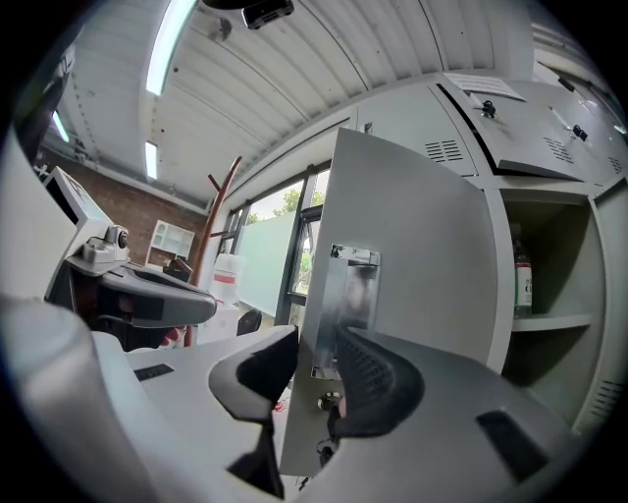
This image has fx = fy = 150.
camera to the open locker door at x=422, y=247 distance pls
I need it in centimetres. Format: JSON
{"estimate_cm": 12.1}
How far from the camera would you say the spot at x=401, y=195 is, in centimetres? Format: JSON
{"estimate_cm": 12.8}
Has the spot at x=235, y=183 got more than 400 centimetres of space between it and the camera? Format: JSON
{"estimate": false}
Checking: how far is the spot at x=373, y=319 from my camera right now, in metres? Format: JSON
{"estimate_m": 0.110}
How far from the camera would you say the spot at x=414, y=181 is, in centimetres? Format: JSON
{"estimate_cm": 13.1}
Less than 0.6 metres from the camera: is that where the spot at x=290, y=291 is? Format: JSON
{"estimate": false}
